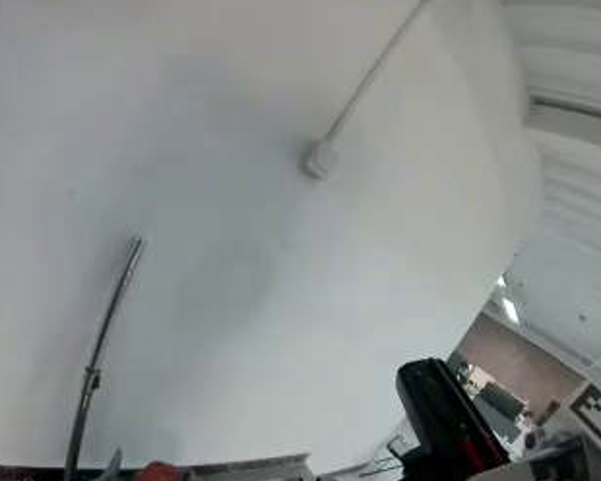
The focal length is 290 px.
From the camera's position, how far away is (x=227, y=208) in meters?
0.806

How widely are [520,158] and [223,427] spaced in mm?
2267

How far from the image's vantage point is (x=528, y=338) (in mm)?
4568

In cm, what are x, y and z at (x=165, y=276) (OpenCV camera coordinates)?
(-35.9, 8.2, 75.0)

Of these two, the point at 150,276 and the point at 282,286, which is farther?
the point at 282,286

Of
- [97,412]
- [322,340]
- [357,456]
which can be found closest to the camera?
[97,412]

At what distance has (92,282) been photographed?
25.37 inches

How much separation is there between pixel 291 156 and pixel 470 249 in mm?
1302

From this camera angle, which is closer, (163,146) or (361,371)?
(163,146)

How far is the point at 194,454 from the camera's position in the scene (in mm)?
918

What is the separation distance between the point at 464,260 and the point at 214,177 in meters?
1.488

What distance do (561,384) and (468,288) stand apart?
4525mm

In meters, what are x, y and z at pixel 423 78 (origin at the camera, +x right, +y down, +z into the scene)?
(0.441, -0.627, 1.059)

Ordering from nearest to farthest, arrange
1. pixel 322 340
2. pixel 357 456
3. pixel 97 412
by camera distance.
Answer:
pixel 97 412 → pixel 322 340 → pixel 357 456

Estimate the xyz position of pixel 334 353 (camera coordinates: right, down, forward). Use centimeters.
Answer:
(15.1, 49.5, 121.7)

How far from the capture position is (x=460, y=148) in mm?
1292

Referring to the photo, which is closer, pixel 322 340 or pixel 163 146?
pixel 163 146

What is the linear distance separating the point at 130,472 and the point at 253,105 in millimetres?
1271

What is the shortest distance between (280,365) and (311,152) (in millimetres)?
763

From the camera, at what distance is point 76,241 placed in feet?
2.003

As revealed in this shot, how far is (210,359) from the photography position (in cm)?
87.8

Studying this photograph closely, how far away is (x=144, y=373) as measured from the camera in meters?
0.756

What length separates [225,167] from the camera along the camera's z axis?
30.66 inches
